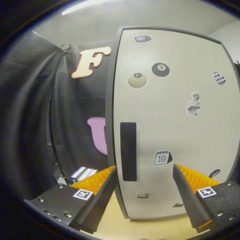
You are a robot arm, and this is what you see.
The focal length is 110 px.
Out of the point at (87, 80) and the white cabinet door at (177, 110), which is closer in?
white cabinet door at (177, 110)
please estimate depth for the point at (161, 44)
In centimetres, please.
21.7
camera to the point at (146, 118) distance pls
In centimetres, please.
22.9
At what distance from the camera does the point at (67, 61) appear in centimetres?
77.7
